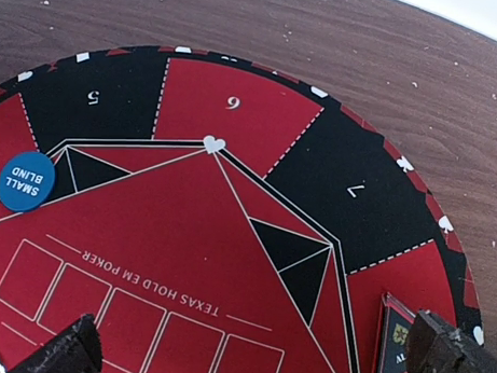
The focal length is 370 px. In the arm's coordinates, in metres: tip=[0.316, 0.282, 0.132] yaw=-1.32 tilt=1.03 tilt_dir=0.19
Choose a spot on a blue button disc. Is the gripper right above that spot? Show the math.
Blue button disc: pixel (27, 177)
Going straight down, the gripper lands at: (238, 357)
Error right in the picture ~ -0.155 m
Error up in the picture ~ 0.108 m
Picture right, in the arm's axes = (cos(yaw), sin(yaw)) = (cos(-1.32), sin(-1.32)) = (0.248, -0.969)
Picture up, in the arm's axes = (-sin(yaw), cos(yaw)) = (0.969, 0.248)
Move = error right * picture right + error up * picture up = -0.155 * (0.248, -0.969) + 0.108 * (0.969, 0.248) = (0.066, 0.177) m
Target = tip + move = (0.316, 0.282) + (0.066, 0.177) = (0.382, 0.459) m
Distance to move = sqrt(0.066**2 + 0.177**2) = 0.189 m
Lined up (within 0.02 m)? 0.189 >= 0.02, so no
